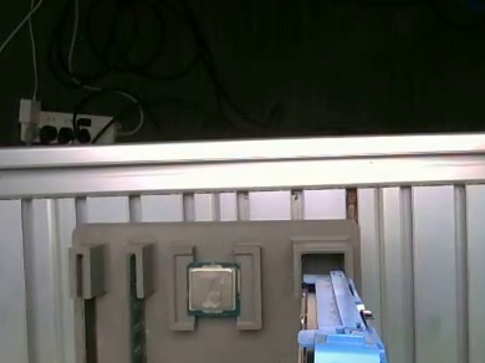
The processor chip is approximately three centimetres in width.
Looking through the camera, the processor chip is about thirty-four centimetres away.
